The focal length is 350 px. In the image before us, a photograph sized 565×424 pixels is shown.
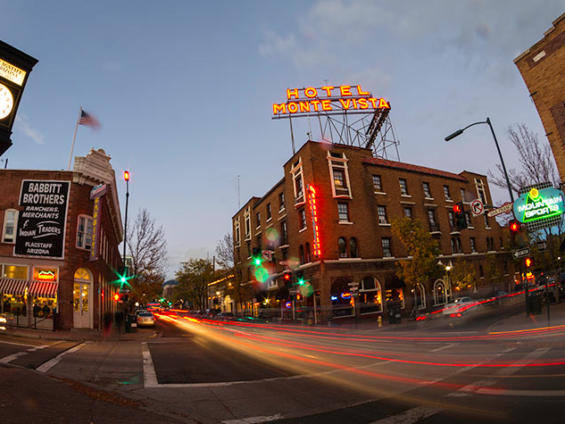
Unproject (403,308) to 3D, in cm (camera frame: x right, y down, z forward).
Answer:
(1247, 994, 3647)

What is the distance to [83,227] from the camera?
2463 cm

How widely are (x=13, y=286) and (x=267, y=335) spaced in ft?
55.2

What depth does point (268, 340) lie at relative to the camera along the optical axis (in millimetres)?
19818

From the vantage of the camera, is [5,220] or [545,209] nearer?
[545,209]

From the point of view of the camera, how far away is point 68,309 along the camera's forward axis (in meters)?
22.9

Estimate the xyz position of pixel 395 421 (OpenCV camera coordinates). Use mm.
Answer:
(1679, 3119, 5237)

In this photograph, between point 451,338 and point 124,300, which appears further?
point 124,300

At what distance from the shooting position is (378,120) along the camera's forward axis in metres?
41.5

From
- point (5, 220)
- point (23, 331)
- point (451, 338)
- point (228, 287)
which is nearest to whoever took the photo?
point (451, 338)

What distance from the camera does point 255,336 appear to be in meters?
22.7

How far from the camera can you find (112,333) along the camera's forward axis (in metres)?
24.6

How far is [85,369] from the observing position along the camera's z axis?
10135 mm

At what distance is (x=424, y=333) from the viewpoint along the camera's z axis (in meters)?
20.2

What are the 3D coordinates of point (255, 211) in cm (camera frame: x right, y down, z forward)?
(-394, -15, 5036)

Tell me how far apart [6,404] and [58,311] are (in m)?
20.9

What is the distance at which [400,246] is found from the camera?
3703cm

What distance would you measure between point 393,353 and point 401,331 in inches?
423

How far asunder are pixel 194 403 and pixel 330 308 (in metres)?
27.0

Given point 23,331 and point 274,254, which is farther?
point 274,254

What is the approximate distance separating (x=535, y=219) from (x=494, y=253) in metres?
35.9

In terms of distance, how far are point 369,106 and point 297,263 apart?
1960 cm

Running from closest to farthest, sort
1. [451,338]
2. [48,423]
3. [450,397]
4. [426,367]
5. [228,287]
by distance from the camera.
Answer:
[48,423], [450,397], [426,367], [451,338], [228,287]
